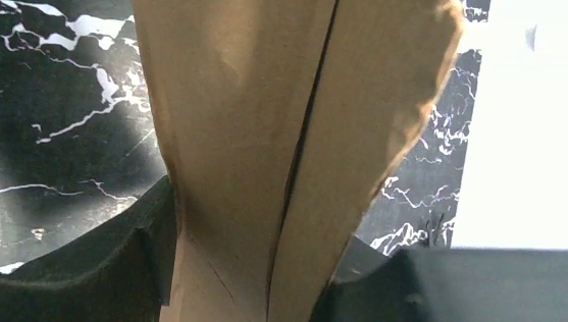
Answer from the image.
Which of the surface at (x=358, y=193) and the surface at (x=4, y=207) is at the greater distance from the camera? surface at (x=4, y=207)
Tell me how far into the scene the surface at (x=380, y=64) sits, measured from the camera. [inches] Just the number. 2.5
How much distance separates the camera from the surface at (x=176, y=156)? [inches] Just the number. 4.4
